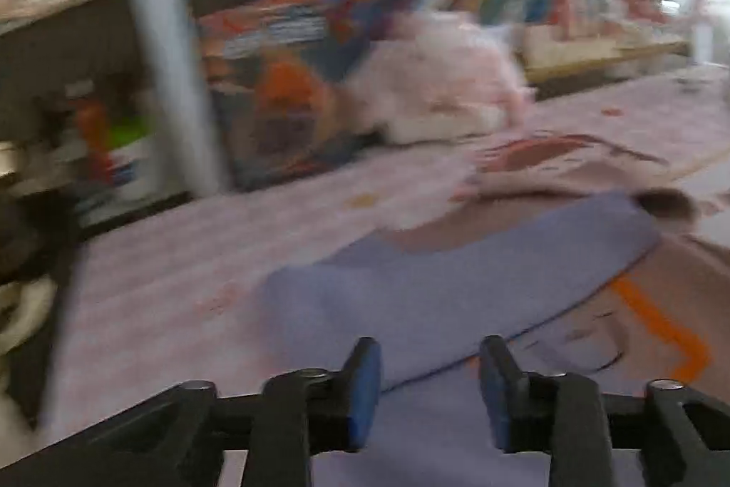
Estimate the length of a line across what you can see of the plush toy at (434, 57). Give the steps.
True span ~ 17.1 cm
Opposite edges: (427, 13), (447, 139)
Span in the image = sqrt((447 - 427)**2 + (139 - 13)**2) = 128 px
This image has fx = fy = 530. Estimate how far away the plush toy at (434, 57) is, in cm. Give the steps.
Depth = focal length * true span / span in the image = 530 * 17.1 / 128 = 70.8 cm
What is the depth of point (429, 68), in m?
0.67
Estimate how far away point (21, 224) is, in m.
0.47
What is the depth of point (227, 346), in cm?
39.7
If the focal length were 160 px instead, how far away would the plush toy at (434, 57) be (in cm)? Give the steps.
Depth = focal length * true span / span in the image = 160 * 17.1 / 128 = 21.4 cm
